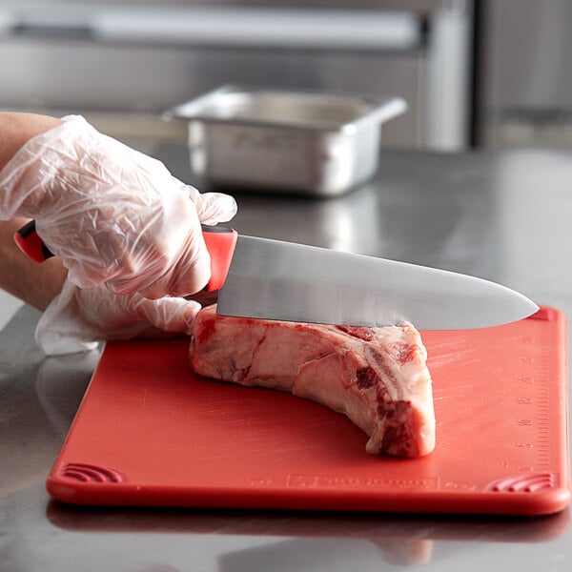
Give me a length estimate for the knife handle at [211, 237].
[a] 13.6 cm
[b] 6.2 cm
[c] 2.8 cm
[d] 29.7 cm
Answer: [a]
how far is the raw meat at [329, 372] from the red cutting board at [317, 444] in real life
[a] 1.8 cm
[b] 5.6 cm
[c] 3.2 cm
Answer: [b]
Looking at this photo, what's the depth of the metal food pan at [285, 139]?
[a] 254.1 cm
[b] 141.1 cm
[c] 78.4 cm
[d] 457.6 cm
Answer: [b]
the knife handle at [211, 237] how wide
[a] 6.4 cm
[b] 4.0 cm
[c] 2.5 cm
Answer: [b]
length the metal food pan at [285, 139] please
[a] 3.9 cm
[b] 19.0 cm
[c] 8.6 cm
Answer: [b]
